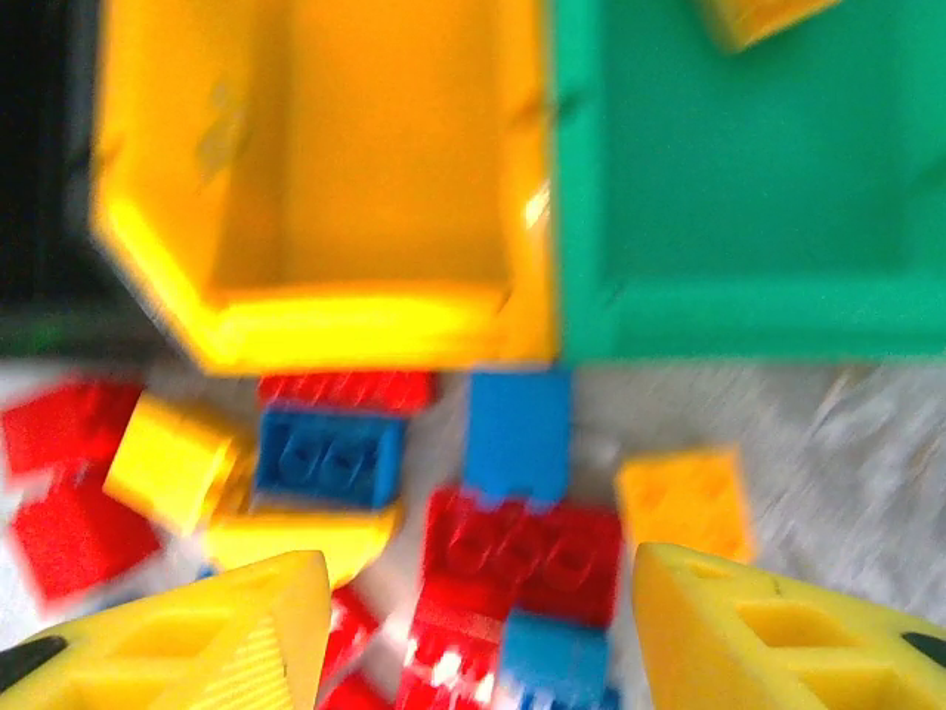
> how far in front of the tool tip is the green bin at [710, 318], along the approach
Roughly 8.0 centimetres
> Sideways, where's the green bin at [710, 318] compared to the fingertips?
6.5 centimetres to the right
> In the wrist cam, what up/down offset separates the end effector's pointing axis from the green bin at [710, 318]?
1.3 centimetres up
